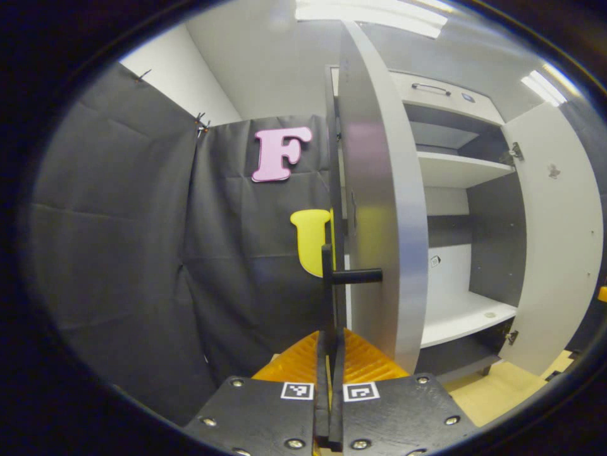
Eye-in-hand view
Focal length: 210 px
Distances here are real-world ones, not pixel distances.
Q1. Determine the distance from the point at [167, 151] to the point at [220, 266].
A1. 64.8 cm

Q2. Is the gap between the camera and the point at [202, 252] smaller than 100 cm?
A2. yes

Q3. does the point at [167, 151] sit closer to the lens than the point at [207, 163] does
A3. yes

